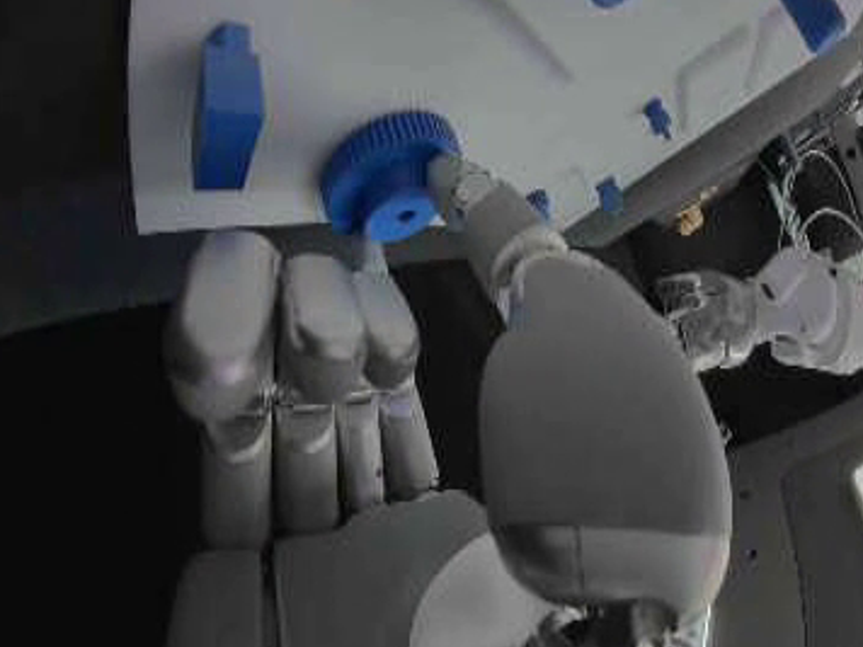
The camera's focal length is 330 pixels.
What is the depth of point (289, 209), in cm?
13.8
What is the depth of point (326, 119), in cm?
10.0
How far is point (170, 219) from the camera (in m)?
0.105
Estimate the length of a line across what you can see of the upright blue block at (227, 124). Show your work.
Actual size ≈ 3.2 cm
Edges: (222, 190), (237, 23)
Size in the image = √((237 − 222)² + (190 − 23)²) = 168 px
